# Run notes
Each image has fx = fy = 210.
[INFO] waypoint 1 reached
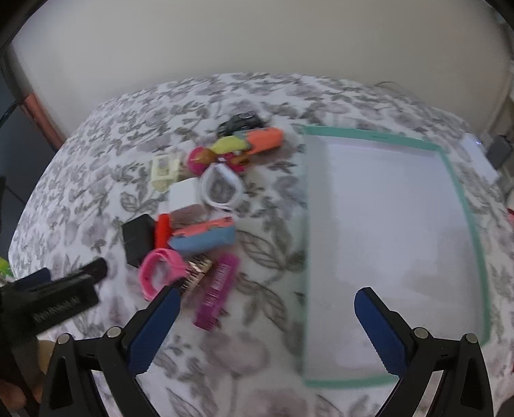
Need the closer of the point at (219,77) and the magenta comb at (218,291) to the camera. magenta comb at (218,291)
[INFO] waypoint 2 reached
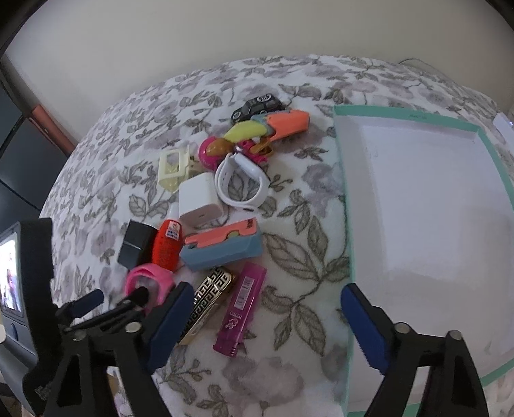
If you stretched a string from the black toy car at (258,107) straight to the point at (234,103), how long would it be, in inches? 2.6
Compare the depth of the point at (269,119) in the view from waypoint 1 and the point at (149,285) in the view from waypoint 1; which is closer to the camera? point at (149,285) in the view from waypoint 1
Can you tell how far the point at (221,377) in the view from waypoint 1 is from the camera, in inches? 5.9
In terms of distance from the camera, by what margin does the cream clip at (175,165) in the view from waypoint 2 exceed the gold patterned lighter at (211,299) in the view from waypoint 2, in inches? 3.1
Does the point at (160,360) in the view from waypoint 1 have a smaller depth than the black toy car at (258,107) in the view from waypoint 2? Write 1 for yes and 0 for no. 1
